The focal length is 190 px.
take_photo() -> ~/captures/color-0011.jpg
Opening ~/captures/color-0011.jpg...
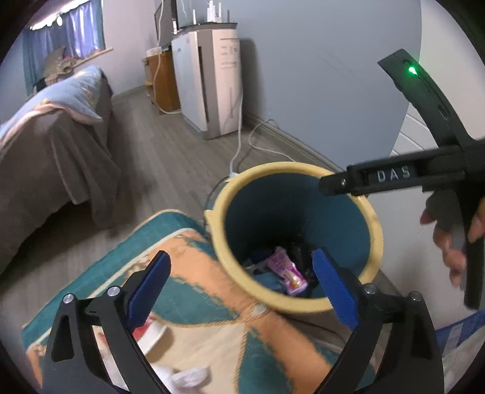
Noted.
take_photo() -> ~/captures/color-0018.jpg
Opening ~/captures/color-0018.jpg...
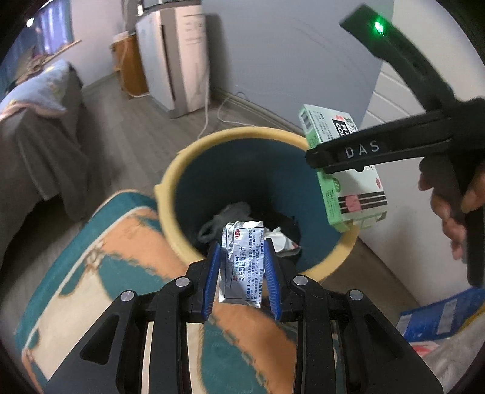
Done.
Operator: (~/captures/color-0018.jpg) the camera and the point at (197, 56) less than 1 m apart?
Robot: yes
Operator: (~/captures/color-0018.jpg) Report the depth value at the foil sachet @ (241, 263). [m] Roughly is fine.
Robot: About 0.12 m.
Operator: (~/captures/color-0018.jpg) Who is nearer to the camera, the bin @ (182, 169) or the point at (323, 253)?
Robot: Going with the point at (323, 253).
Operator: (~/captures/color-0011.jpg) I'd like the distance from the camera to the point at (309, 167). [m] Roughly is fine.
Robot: Its depth is about 0.33 m.
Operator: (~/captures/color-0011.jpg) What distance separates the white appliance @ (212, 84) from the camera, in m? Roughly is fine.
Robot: The depth is 0.74 m.
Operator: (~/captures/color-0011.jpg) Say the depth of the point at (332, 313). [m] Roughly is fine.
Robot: It's about 0.37 m away.
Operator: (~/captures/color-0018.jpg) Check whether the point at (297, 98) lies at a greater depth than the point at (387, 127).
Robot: yes
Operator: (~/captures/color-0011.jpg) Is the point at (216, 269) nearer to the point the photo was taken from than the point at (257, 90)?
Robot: yes
